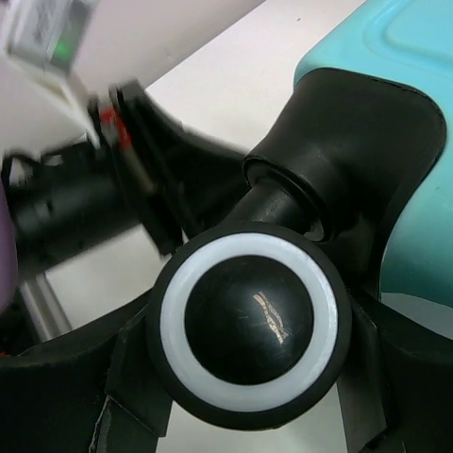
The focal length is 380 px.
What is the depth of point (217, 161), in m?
0.223
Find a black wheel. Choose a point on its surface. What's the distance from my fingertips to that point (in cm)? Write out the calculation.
Where the fingertips would meet: pixel (252, 275), depth: about 14.9 cm
Black wheel: pixel (249, 321), depth: about 9.1 cm
Forward = object depth - fingertip depth = 9.1 - 14.9 = -5.8 cm
Right of the fingertips: about 0.1 cm
Down from the fingertips: about 0.4 cm
Straight-line distance = sqrt(forward^2 + right^2 + down^2) = sqrt((-5.8)^2 + 0.1^2 + 0.4^2) = 5.8 cm
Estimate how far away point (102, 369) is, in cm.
7.2
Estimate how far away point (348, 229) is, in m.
0.127
